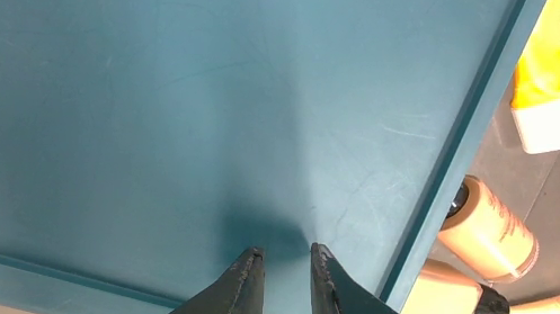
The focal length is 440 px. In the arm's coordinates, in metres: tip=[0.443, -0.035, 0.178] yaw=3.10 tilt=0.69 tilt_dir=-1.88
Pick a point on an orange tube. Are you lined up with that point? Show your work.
Orange tube: at (552, 86)
Going straight down, the gripper lands at: (281, 249)
Offset right in the image ≈ 0.144 m
Offset up in the image ≈ 0.058 m
Image right, in the arm's axes = (cos(yaw), sin(yaw)) = (cos(3.10), sin(3.10)) = (-0.999, 0.042)
Image up, in the arm's axes = (-sin(yaw), cos(yaw)) = (-0.042, -0.999)
Move = offset right × image right + offset up × image up = 0.144 × (-0.999, 0.042) + 0.058 × (-0.042, -0.999) = (-0.146, -0.052) m
Goal = tip + move = (0.443, -0.035) + (-0.146, -0.052) = (0.297, -0.087) m
Distance to move = √((-0.146)² + (-0.052)²) = 0.155 m
Lined up (within 0.02 m)? 0.155 ≥ 0.02, so no
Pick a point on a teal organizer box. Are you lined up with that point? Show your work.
Teal organizer box: at (197, 74)
Going straight down, the gripper lands at: (281, 249)
Offset right in the image ≈ -0.026 m
Offset up in the image ≈ 0.059 m
Image right, in the arm's axes = (cos(yaw), sin(yaw)) = (cos(3.10), sin(3.10)) = (-0.999, 0.042)
Image up, in the arm's axes = (-sin(yaw), cos(yaw)) = (-0.042, -0.999)
Move = offset right × image right + offset up × image up = -0.026 × (-0.999, 0.042) + 0.059 × (-0.042, -0.999) = (0.023, -0.060) m
Goal = tip + move = (0.443, -0.035) + (0.023, -0.060) = (0.466, -0.095) m
Distance to move = √(0.023² + (-0.060)²) = 0.064 m
Lined up (within 0.02 m)? 0.064 ≥ 0.02, so no
